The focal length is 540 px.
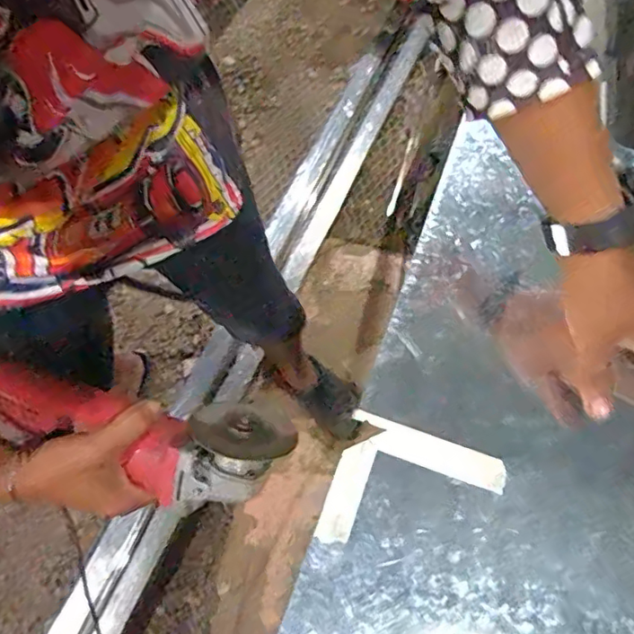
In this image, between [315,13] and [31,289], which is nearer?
[31,289]

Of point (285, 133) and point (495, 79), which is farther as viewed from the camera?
point (285, 133)

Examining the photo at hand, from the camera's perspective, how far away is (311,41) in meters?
1.658

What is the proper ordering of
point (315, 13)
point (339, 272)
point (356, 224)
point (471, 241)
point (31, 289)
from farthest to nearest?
point (315, 13) > point (356, 224) > point (339, 272) > point (31, 289) > point (471, 241)

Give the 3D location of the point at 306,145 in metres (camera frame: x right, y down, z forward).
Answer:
(-0.030, -0.491, 1.542)

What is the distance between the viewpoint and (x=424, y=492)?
440 mm

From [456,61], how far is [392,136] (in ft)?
4.194

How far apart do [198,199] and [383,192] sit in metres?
1.022

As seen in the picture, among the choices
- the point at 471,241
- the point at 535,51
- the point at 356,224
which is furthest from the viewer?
the point at 356,224

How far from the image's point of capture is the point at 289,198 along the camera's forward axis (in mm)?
1492

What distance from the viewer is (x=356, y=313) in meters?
1.337

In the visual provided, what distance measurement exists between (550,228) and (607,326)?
0.112 metres

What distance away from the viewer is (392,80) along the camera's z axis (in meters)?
1.578

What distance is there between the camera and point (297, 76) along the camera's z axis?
1629 millimetres

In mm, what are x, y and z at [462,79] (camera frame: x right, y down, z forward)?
(93, -151, 341)

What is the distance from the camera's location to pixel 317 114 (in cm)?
158.8

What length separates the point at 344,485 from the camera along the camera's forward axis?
1.353ft

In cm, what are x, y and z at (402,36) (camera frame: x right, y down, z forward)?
(25.6, -83.7, 160.1)

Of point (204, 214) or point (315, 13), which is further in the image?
point (315, 13)

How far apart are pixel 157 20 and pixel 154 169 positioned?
0.214m

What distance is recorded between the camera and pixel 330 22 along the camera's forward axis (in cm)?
166.4

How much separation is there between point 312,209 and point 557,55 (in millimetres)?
1205

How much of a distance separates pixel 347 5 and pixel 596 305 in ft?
5.089
